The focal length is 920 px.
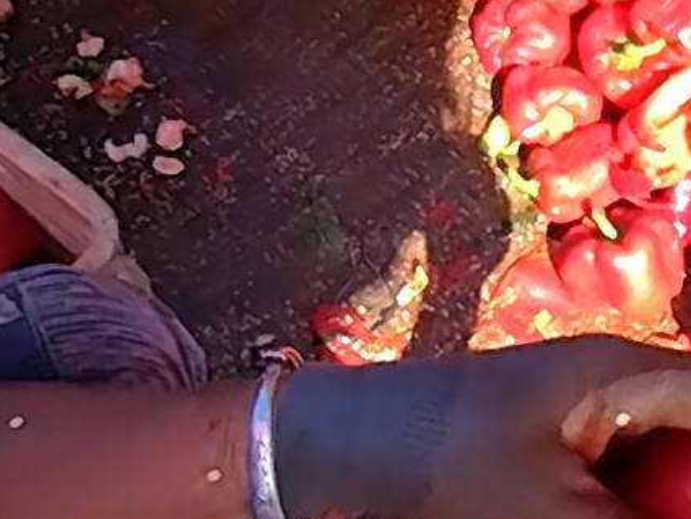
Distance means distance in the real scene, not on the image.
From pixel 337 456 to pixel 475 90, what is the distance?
2.272 ft

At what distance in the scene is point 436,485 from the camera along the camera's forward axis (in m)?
0.27

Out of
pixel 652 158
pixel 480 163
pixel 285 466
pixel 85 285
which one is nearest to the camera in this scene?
pixel 285 466

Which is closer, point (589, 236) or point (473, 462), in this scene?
point (473, 462)

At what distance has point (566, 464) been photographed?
0.872 feet

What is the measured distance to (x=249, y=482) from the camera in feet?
0.98

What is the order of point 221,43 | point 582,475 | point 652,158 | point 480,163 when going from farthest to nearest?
point 221,43 > point 480,163 > point 652,158 > point 582,475

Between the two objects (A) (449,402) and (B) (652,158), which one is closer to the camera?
(A) (449,402)

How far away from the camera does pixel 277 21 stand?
98.5cm

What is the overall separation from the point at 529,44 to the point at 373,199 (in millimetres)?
220

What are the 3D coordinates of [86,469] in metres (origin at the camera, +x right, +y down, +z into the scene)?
(-0.080, 0.065, 0.301)

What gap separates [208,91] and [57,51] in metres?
0.18

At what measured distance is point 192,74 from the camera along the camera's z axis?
3.150 feet

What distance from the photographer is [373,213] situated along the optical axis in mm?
872

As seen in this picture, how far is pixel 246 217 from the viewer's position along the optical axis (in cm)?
89.0

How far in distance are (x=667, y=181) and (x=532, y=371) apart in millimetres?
567

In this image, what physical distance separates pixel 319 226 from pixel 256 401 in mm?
576

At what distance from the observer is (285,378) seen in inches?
12.13

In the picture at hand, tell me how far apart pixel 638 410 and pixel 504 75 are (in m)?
0.66

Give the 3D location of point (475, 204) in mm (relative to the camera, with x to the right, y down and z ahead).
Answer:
(125, -53, 865)

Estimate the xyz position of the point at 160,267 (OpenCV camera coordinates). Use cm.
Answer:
(-17.1, 0.6, 87.0)

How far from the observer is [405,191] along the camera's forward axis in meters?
0.88

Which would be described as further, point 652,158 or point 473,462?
point 652,158
